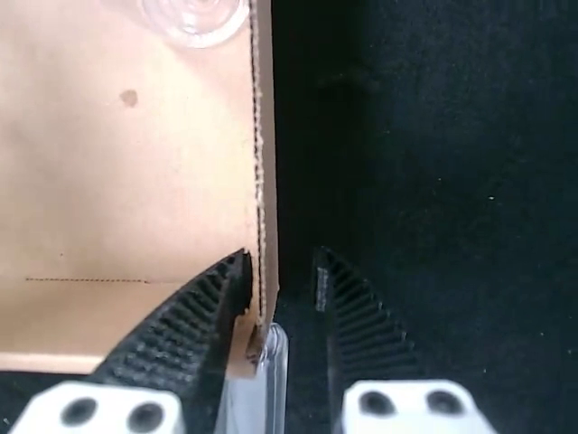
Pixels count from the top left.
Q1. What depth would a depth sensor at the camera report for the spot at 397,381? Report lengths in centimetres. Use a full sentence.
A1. The distance from the camera to the spot at 397,381 is 8.3 cm.

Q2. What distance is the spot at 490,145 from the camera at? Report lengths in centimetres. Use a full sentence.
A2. The scene depth at the spot at 490,145 is 13.6 cm.

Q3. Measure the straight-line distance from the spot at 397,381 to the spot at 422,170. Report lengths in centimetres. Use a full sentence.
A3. The actual distance between the spot at 397,381 and the spot at 422,170 is close to 7.8 cm.

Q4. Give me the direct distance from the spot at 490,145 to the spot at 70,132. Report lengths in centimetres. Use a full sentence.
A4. Between the spot at 490,145 and the spot at 70,132, the distance is 14.5 cm.

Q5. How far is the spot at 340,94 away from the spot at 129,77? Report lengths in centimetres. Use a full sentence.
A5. In the real scene, the spot at 340,94 and the spot at 129,77 are separated by 7.2 cm, point to point.

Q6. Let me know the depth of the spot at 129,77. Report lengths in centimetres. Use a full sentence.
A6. From where the picture was taken, the spot at 129,77 is about 14.1 cm away.

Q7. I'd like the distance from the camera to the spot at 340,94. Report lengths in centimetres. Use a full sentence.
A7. Relative to the camera, the spot at 340,94 sits at a depth of 14.0 cm.

